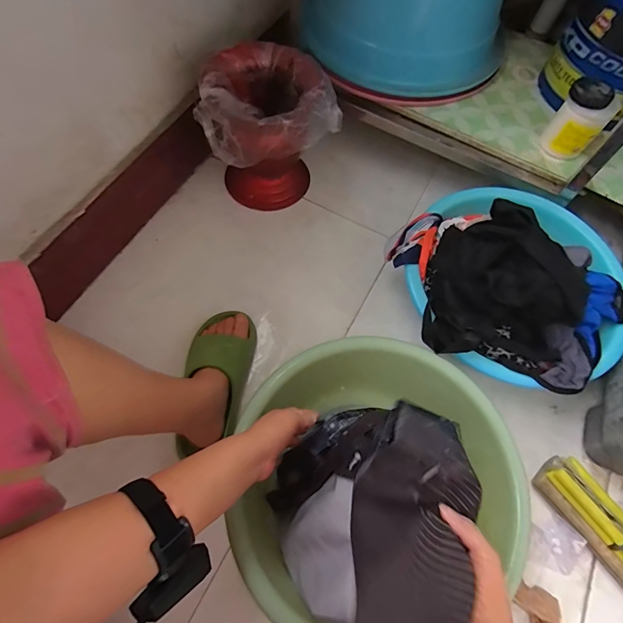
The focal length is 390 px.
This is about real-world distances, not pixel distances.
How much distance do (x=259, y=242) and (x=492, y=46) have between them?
0.63 metres

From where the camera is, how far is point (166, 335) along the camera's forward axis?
0.77 m

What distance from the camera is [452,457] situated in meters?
0.39

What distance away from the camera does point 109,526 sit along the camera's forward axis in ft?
1.01

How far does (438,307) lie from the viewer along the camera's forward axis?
598mm

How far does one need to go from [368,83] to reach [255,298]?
0.52 metres

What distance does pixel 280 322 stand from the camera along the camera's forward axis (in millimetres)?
842

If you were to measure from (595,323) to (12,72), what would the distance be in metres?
0.91

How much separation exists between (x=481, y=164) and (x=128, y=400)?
2.562 ft

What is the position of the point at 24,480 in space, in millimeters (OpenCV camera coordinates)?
(-224, 132, 306)

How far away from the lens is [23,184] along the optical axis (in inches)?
23.78

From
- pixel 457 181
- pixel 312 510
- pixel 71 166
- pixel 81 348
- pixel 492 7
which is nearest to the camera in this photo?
pixel 81 348

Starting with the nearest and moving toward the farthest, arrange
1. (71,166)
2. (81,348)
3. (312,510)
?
(81,348) → (312,510) → (71,166)

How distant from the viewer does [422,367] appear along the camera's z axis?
0.59 m

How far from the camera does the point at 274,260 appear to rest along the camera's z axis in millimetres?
816

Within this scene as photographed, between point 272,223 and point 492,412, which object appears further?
point 272,223

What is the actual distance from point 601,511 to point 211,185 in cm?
90.9

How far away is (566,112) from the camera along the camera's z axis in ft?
2.35

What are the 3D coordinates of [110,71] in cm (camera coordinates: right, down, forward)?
(-32.4, -38.6, 63.1)

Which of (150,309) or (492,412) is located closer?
(492,412)

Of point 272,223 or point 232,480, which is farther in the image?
point 272,223

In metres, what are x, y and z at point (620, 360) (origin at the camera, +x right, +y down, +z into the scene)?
(0.492, 0.077, 0.625)

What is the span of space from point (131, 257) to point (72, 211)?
0.13 m
